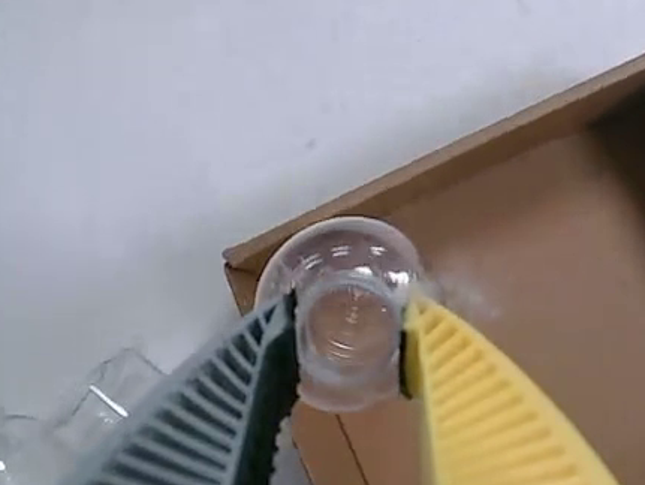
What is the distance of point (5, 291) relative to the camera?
0.884 ft

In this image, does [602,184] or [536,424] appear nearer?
[536,424]

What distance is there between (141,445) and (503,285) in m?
0.172

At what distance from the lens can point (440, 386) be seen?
113mm

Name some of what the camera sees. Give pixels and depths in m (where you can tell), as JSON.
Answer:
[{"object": "bottle", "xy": [338, 276]}, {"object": "box", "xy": [484, 139], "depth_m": 0.200}]

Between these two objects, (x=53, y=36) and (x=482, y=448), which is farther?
(x=53, y=36)

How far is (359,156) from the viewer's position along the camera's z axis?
25.4 centimetres

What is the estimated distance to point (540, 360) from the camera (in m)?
0.238

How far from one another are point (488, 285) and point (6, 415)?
186 millimetres

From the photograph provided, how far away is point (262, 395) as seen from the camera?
10.9 centimetres

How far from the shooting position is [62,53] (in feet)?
0.905

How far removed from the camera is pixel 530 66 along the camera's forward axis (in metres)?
0.248

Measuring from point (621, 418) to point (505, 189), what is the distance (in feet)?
0.293

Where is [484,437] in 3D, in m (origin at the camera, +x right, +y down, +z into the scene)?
(0.024, 0.029, 0.099)

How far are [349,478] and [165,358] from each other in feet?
0.267

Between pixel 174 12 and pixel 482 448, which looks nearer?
pixel 482 448

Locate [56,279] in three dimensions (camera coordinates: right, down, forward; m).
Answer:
(-0.102, 0.014, 0.267)

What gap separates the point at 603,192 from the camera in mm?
239
